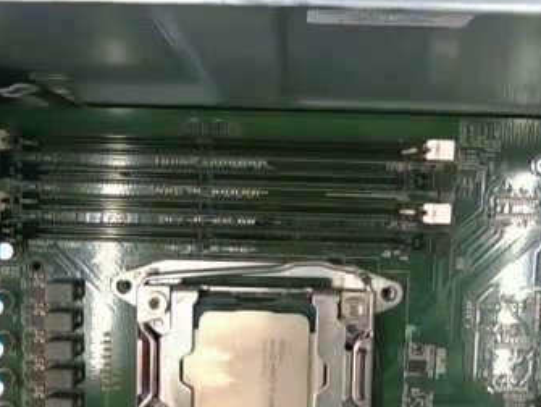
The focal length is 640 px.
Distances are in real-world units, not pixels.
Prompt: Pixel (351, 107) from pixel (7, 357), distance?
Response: About 15.4 centimetres apart.

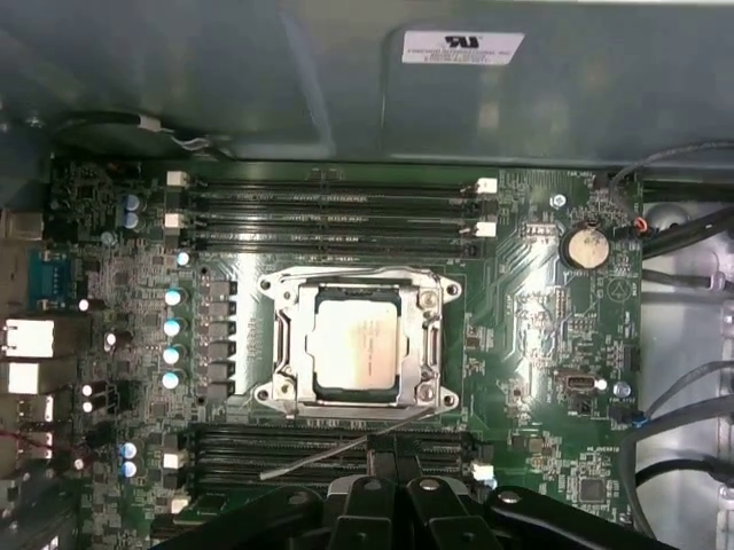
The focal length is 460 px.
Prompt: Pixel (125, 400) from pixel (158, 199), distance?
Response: About 10.6 centimetres apart.

